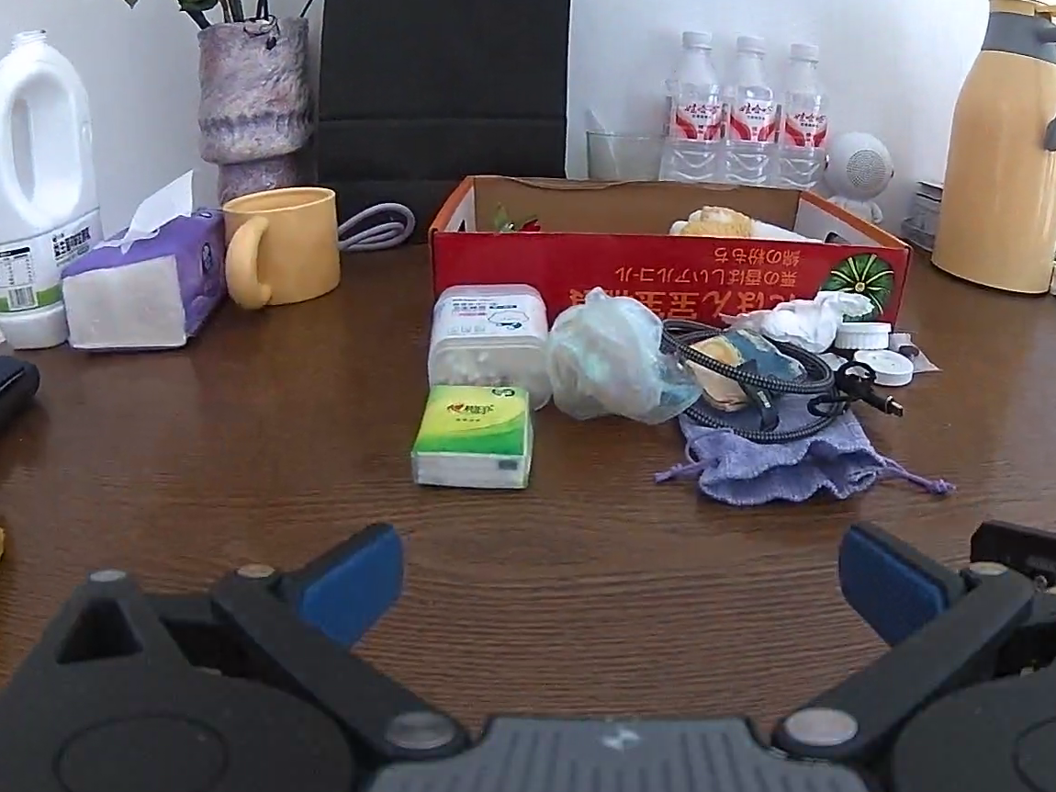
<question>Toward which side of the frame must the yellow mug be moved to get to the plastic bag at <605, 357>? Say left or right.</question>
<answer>right</answer>
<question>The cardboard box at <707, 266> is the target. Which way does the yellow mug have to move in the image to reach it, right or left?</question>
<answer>right</answer>
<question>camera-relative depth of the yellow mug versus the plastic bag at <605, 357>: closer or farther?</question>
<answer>farther</answer>
